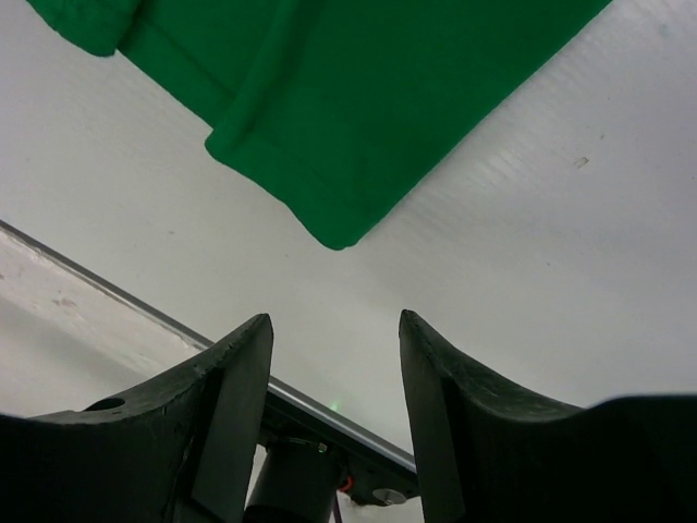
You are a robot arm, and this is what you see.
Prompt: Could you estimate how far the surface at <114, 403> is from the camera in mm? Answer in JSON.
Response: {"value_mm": 75}

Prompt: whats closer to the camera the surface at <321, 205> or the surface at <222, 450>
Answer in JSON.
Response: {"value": "surface at <222, 450>"}

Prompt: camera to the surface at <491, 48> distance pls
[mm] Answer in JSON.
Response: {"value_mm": 137}

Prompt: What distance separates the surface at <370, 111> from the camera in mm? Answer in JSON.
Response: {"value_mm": 160}

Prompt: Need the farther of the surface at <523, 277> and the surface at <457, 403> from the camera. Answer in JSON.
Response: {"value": "surface at <523, 277>"}

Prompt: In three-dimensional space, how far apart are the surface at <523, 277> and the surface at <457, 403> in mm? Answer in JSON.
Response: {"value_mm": 140}

